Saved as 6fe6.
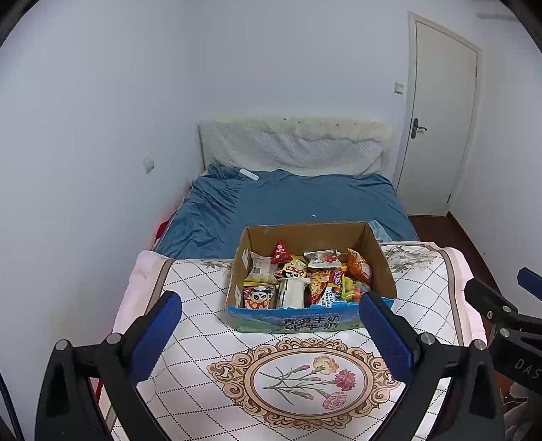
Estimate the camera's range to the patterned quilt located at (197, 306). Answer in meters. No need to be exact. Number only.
0.47

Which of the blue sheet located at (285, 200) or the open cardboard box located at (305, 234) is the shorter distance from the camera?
open cardboard box

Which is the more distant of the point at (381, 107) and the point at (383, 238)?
point at (381, 107)

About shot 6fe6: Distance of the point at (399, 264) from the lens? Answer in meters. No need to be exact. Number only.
0.50

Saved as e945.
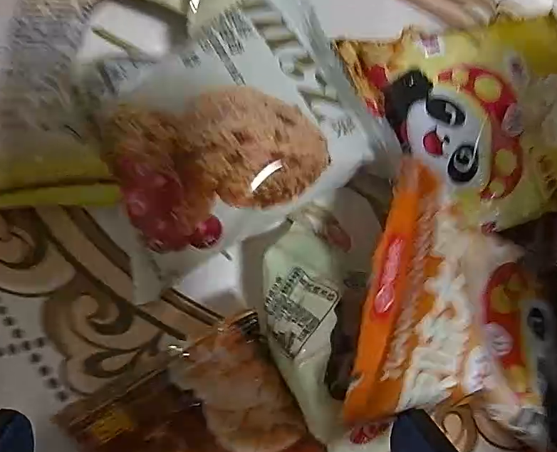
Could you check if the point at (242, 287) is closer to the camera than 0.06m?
No.

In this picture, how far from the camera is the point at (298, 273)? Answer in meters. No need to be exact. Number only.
0.12

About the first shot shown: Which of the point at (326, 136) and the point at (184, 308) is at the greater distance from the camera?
point at (326, 136)

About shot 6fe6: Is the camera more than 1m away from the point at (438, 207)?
Yes.

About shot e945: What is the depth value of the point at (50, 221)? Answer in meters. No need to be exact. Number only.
0.11

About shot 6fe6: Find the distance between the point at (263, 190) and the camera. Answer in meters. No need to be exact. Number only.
1.49

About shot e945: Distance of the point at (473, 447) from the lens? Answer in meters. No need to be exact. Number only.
0.12

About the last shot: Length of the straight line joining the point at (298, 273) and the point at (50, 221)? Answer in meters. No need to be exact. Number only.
0.07

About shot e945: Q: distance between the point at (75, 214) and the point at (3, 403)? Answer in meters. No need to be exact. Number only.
0.06

